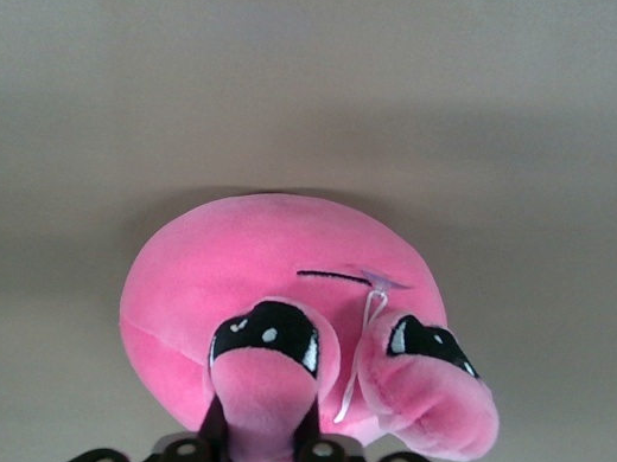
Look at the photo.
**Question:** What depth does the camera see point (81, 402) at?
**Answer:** approximately 13.8 inches

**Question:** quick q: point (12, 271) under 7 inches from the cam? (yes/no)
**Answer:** no

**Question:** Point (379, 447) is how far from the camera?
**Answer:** approximately 15.6 inches

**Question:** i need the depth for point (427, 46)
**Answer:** approximately 10.9 inches

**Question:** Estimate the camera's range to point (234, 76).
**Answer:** approximately 10.7 inches

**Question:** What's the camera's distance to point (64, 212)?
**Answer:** approximately 11.5 inches

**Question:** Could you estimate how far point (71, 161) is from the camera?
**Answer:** approximately 11.1 inches

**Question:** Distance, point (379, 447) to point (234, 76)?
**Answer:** approximately 12.8 inches

